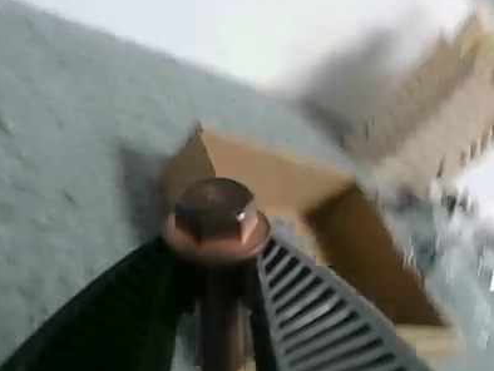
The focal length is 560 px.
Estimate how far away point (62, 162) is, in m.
0.320
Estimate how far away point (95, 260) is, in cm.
27.9
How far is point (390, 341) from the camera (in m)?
0.087
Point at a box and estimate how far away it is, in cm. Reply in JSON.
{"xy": [329, 208], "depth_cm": 45.1}
